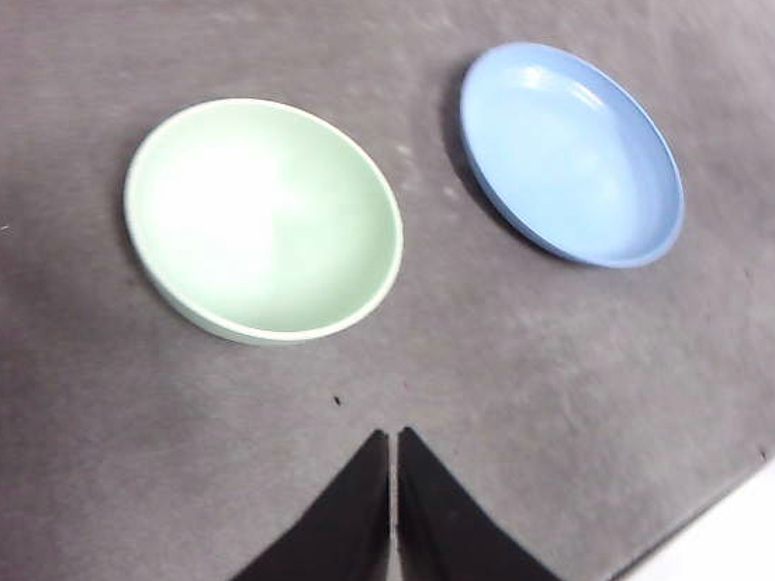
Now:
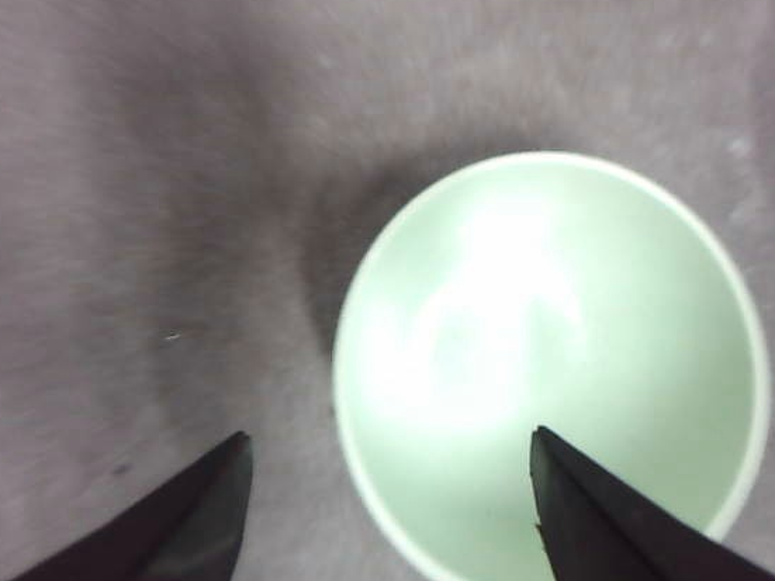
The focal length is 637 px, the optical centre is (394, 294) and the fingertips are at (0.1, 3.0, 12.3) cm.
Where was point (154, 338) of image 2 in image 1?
out of view
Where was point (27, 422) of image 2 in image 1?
out of view
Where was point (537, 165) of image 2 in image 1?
[268, 109]
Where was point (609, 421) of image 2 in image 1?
[323, 273]
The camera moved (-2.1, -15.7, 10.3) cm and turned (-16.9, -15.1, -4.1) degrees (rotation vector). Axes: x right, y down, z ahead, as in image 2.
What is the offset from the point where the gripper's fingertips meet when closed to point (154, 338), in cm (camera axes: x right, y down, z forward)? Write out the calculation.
Same point in image 1: out of view, so can't triangulate
Depth by eye ≈ 22.9 cm
Right of the camera = (x - centre x) · depth / focal length = (154 - 394) · 22.9 / 637 = -8.6 cm
Down from the camera = (y - centre y) · depth / focal length = (338 - 294) · 22.9 / 637 = 1.6 cm
From the fingertips = (right, down, depth) - fingertips = (-8.6, 1.6, 22.9) - (0.1, 3.0, 12.3) = (-8.7, -1.4, 10.6) cm
Between the fingers? no
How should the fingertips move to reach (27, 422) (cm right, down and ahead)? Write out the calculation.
Same point in image 1: out of view, so can't triangulate
Depth by eye ≈ 21.9 cm
Right of the camera = (x - centre x) · depth / focal length = (27 - 394) · 21.9 / 637 = -12.6 cm
Down from the camera = (y - centre y) · depth / focal length = (422 - 294) · 21.9 / 637 = 4.4 cm
From the fingertips = (right, down, depth) - fingertips = (-12.6, 4.4, 21.9) - (0.1, 3.0, 12.3) = (-12.7, 1.4, 9.6) cm
Between the fingers? no
